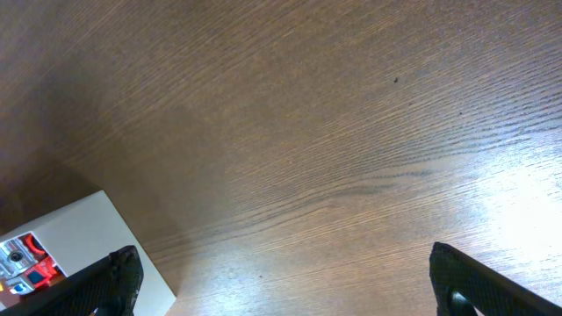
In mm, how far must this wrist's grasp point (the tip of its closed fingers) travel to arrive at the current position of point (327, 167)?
195

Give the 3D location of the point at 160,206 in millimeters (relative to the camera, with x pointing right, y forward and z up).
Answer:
(-148, 356, -62)

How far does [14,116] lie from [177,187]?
0.789 feet

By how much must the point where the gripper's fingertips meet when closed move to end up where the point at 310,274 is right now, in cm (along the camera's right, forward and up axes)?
(3.8, 24.1, -10.4)

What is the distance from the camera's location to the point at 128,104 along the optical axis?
314 millimetres

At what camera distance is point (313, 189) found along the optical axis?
29.5 cm

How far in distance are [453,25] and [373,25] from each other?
59 millimetres

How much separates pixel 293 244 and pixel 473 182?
7.48 inches

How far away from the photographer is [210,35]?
0.869 ft

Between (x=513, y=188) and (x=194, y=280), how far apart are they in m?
0.38

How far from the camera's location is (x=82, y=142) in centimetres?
35.1

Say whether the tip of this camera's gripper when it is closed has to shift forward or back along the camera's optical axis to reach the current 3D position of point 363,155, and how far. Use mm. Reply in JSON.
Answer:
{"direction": "forward", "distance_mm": 174}

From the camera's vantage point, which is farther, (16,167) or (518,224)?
(16,167)

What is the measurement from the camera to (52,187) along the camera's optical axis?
39.6 centimetres

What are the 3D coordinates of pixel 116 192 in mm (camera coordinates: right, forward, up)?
(-210, 367, -46)

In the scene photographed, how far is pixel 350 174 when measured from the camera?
0.914ft

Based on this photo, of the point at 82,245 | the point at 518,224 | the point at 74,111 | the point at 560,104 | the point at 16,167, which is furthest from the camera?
the point at 16,167

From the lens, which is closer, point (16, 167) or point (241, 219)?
point (241, 219)

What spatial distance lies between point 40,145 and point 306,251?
0.37 meters

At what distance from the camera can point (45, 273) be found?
0.39 m

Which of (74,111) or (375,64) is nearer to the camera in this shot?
(375,64)

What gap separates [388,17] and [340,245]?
226 millimetres

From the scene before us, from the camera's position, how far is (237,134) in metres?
0.29

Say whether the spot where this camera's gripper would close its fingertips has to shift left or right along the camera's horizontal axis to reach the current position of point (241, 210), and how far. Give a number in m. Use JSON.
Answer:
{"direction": "left", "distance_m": 0.042}

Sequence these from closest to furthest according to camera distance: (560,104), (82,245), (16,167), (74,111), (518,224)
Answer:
(560,104)
(518,224)
(82,245)
(74,111)
(16,167)

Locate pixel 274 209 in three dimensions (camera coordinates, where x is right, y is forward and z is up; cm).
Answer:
(-0.4, 31.5, -5.8)

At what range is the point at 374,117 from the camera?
0.25 metres
